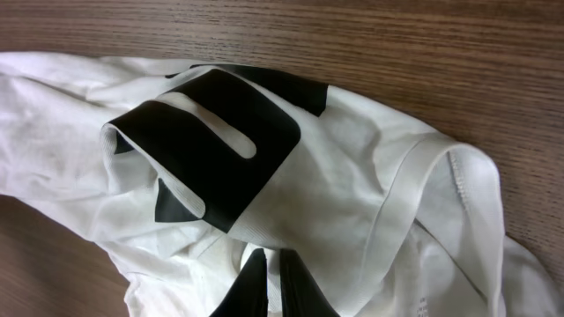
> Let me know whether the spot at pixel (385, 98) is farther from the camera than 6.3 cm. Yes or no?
Yes
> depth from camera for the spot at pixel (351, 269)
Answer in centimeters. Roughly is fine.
13 cm
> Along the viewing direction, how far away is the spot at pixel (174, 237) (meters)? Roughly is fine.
0.19 m
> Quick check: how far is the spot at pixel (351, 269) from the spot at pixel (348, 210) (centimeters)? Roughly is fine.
3 cm
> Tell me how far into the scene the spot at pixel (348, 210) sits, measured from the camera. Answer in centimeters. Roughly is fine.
13 cm
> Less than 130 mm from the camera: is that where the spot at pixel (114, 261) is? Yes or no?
No
